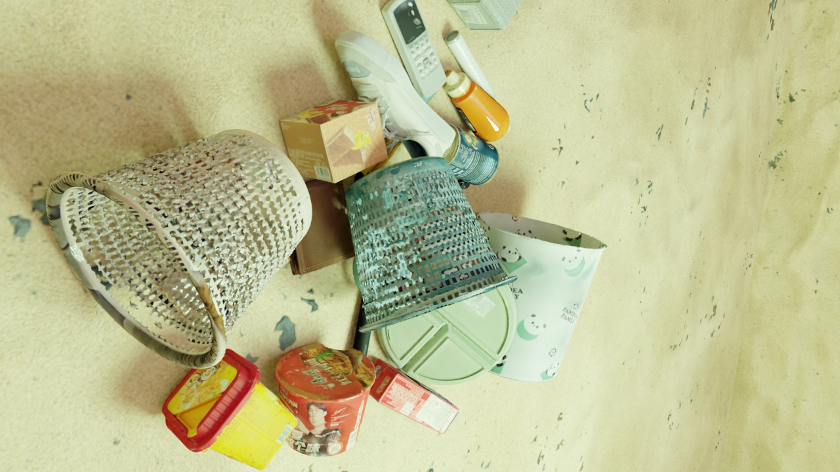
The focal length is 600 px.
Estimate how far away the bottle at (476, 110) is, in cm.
99.1
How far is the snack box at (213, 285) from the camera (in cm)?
75.4
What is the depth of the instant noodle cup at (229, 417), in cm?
74.6
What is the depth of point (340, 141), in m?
0.747
